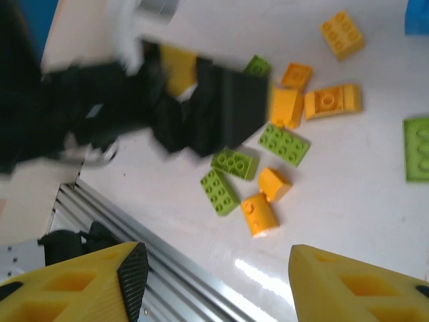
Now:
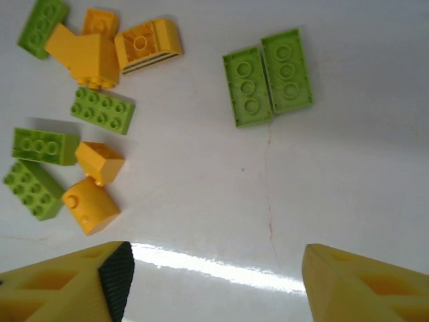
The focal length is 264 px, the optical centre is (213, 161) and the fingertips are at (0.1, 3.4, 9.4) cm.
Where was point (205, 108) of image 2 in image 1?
[375, 159]
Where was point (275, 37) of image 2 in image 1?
out of view
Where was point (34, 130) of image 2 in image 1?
[230, 150]
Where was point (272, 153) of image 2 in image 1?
out of view
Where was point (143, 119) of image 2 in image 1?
[315, 157]
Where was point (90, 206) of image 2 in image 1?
[260, 215]
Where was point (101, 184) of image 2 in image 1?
[269, 200]
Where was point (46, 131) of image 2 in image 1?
[238, 152]
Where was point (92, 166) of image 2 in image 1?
[268, 185]
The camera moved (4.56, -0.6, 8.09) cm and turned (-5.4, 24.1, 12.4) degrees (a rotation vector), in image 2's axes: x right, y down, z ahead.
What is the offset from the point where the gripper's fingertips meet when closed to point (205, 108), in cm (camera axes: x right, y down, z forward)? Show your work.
Match in image 1: (375, 159)
Lens distortion: small
With the camera's turn undone = (375, 159) rotated by (5.4, -24.1, -12.4) degrees = (243, 117)
Disparity in x = 243 - 205 = 38 px
Pixels from centre = 243 - 213 = 30 px
Depth = (focal length * move right - pixels from centre * move ahead) / disparity = (264 * 4.56 - 30 * 8.09) / 38 = (1203.84 - 242.7) / 38 = 961.14 / 38 = 25.3 cm
Right of the camera = (x - centre x) * depth / focal length = (205 - 213) * 25.3 / 264 = -0.8 cm
Down from the camera = (y - centre y) * depth / focal length = (108 - 161) * 25.3 / 264 = -5.1 cm
Offset = (right, down, depth) - fingertips = (-0.8, -5.1, 25.3) - (0.1, 3.4, 9.4) = (-0.9, -8.5, 15.9) cm
Would closing now pinch that exact spot? no
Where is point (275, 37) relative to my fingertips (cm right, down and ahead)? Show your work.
Match in image 1: out of view, so can't triangulate
Estimated depth ≈ 21.6 cm
Right of the camera = (x - centre x) * depth / focal length = (275 - 213) * 21.6 / 264 = 5.1 cm
Down from the camera = (y - centre y) * depth / focal length = (37 - 161) * 21.6 / 264 = -10.1 cm
Offset = (right, down, depth) - fingertips = (5.1, -10.1, 21.6) - (0.1, 3.4, 9.4) = (5.0, -13.5, 12.2) cm
Would closing now pinch that exact spot? no
